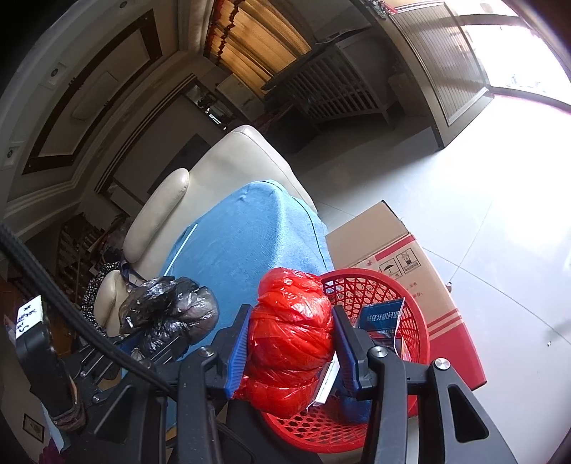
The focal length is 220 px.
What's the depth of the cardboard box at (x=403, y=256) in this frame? 382 millimeters
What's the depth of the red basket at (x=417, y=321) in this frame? 185 millimeters
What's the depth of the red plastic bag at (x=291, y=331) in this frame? 93 millimeters
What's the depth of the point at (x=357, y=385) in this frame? 63 millimeters
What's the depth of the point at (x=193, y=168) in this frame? 900 millimeters
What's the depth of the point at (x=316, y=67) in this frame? 1357 millimeters
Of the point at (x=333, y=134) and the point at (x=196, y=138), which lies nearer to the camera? the point at (x=333, y=134)
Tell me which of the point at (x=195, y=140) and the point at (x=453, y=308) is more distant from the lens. the point at (x=195, y=140)
